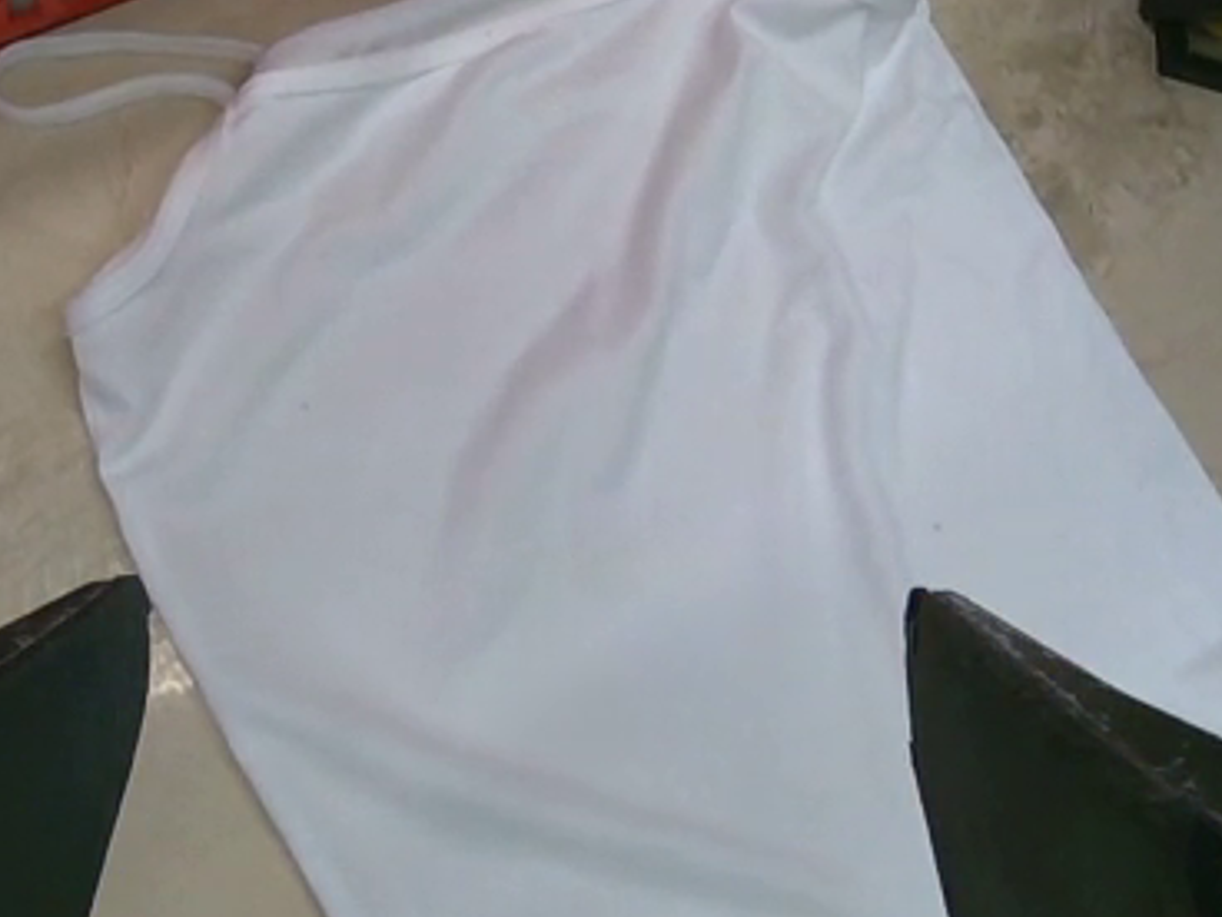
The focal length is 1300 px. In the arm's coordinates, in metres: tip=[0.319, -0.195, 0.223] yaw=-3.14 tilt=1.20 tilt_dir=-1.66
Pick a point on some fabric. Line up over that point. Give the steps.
Fabric: pixel (606, 320)
Going straight down, the gripper lands at: (357, 758)
Offset right in the image ≈ 0.067 m
Offset up in the image ≈ 0.130 m
Image right, in the arm's axes = (cos(yaw), sin(yaw)) = (cos(-3.14), sin(-3.14)) = (-1.000, -0.002)
Image up, in the arm's axes = (-sin(yaw), cos(yaw)) = (0.002, -1.000)
Move = offset right × image right + offset up × image up = 0.067 × (-1.000, -0.002) + 0.130 × (0.002, -1.000) = (-0.067, -0.130) m
New position = tip + move = (0.319, -0.195) + (-0.067, -0.130) = (0.252, -0.325) m
Length of the move = √((-0.067)² + (-0.130)²) = 0.146 m
Lined up to begin with (within 0.02 m)? 0.146 ≥ 0.02, so no
